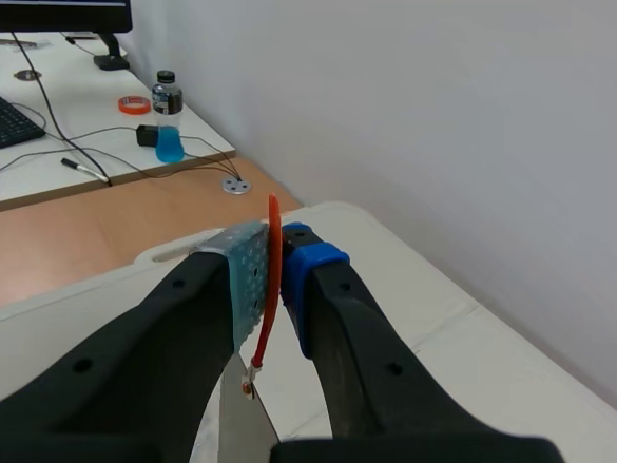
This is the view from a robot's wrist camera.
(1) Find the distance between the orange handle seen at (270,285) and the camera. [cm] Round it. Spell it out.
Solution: thirteen centimetres
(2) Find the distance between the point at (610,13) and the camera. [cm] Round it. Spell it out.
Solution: forty-five centimetres
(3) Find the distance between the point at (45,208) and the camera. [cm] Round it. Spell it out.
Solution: eighty-eight centimetres
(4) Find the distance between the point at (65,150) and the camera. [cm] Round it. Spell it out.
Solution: one hundred three centimetres
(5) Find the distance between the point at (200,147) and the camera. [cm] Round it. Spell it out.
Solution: one hundred fourteen centimetres
